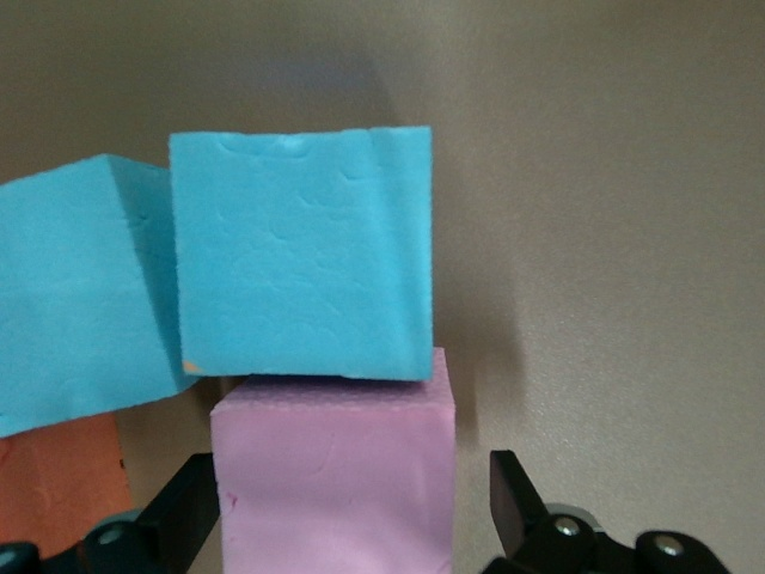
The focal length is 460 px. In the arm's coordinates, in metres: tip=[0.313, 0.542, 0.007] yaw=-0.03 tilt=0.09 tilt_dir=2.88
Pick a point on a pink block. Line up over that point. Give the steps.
Pink block: pixel (336, 466)
Going straight down, the gripper lands at: (354, 457)
Error right in the picture ≈ 0.002 m
Error up in the picture ≈ 0.021 m
Picture right, in the arm's axes = (cos(yaw), sin(yaw)) = (cos(-0.03), sin(-0.03)) = (1.000, -0.030)
Picture up, in the arm's axes = (-sin(yaw), cos(yaw)) = (0.030, 1.000)
Move = error right × picture right + error up × picture up = 0.002 × (1.000, -0.030) + 0.021 × (0.030, 1.000) = (0.003, 0.021) m
New position = tip + move = (0.313, 0.542) + (0.003, 0.021) = (0.316, 0.563) m
Length of the move = √(0.003² + 0.021²) = 0.021 m
Lined up already (within 0.02 m)? 0.021 ≥ 0.02, so no
